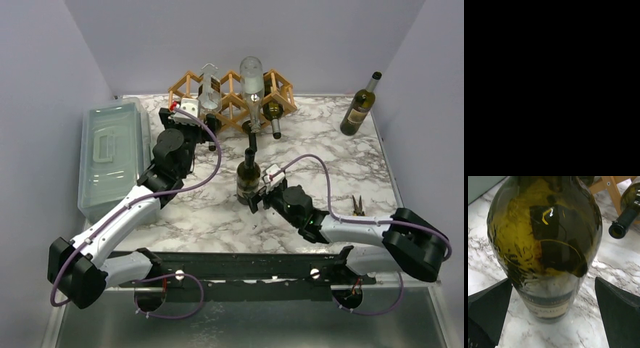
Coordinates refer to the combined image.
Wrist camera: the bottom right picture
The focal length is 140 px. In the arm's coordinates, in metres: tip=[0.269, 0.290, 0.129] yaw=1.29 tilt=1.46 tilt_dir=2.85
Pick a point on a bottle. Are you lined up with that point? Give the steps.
Bottle: at (545, 240)
Going straight down, the gripper lands at: (552, 281)
Gap right in the image ~ -0.004 m
Gap up in the image ~ -0.018 m (measured in the arm's xy plane; from this camera angle, the point appears above the landing spot)
Image right, in the arm's axes = (cos(yaw), sin(yaw)) = (cos(1.29), sin(1.29)) = (0.277, 0.961)
Image up, in the arm's axes = (-sin(yaw), cos(yaw)) = (-0.961, 0.277)
Move = gap right * image right + gap up * image up = -0.004 * (0.277, 0.961) + (-0.018) * (-0.961, 0.277) = (0.016, -0.009) m
Target = tip + move = (0.269, 0.290) + (0.016, -0.009) = (0.285, 0.281) m
Distance to move = sqrt(0.016**2 + (-0.009)**2) = 0.018 m
Lined up (within 0.02 m)? 0.018 < 0.02, so yes
